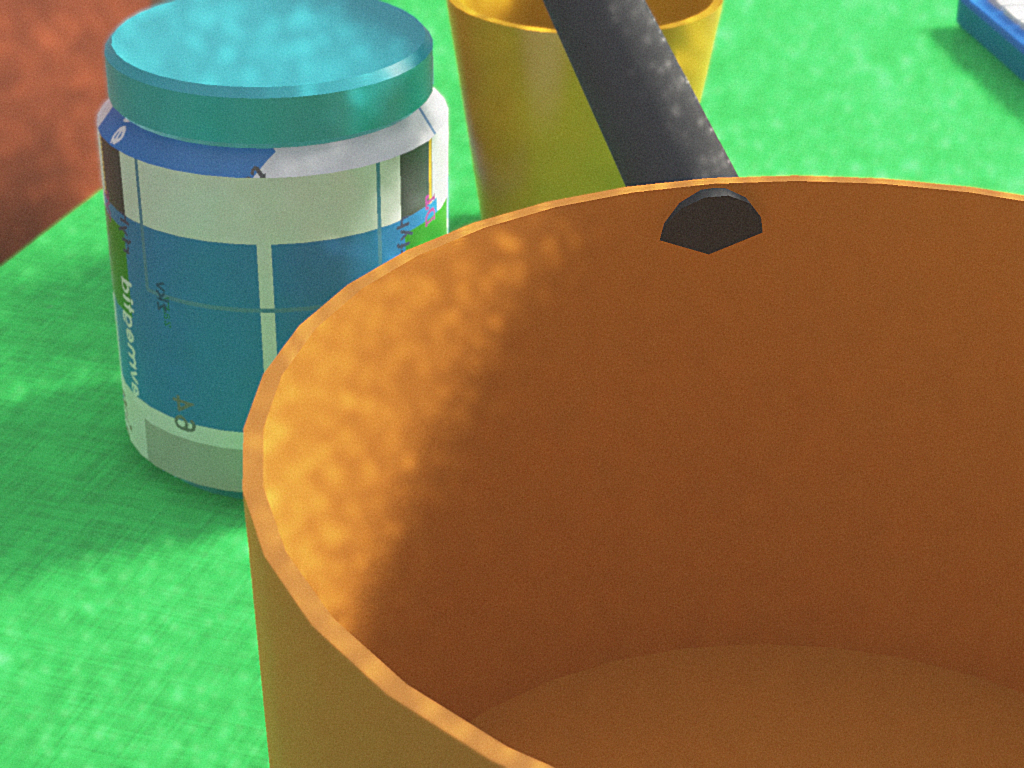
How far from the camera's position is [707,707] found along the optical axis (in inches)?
15.74

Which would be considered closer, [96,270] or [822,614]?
[822,614]

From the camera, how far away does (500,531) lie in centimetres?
38.0

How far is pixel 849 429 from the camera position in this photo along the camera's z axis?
1.292ft

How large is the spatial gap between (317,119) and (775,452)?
0.13m

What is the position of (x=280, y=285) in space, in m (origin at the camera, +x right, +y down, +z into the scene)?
(-0.055, -0.023, 0.442)

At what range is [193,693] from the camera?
40.8 centimetres

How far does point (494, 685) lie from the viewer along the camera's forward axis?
397 mm

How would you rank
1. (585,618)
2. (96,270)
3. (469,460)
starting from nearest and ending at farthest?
(469,460) < (585,618) < (96,270)

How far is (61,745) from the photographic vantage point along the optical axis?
39.2 cm

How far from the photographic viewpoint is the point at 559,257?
36.2 centimetres

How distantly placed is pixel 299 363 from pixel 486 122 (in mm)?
285

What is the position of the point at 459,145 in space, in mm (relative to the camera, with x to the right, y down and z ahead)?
(-20, -89, 696)

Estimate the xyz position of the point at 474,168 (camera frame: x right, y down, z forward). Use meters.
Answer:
(-0.012, -0.070, 0.601)

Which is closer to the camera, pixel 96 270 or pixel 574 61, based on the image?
pixel 574 61

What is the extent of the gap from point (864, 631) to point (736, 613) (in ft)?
0.09

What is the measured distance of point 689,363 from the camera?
1.262ft

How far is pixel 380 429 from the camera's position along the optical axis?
340 mm

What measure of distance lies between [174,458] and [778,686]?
0.543ft

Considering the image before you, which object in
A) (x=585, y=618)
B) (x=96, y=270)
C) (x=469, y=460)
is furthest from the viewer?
(x=96, y=270)

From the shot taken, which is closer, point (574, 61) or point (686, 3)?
point (574, 61)

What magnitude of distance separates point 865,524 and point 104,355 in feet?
0.81
